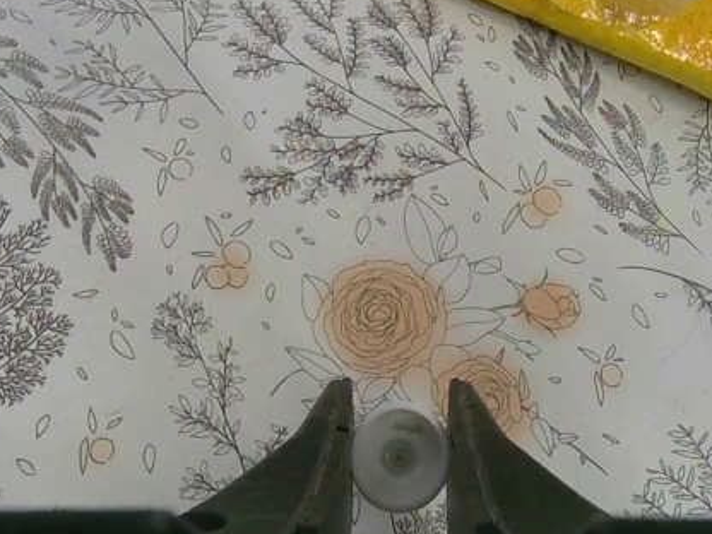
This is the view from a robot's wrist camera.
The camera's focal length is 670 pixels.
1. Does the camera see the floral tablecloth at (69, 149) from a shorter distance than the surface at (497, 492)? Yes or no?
No
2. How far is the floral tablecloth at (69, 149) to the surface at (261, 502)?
188 mm
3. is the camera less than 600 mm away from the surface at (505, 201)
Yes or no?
Yes
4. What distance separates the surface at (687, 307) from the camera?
219 mm
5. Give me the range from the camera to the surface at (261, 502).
83 mm
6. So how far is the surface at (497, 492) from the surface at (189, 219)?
167 mm
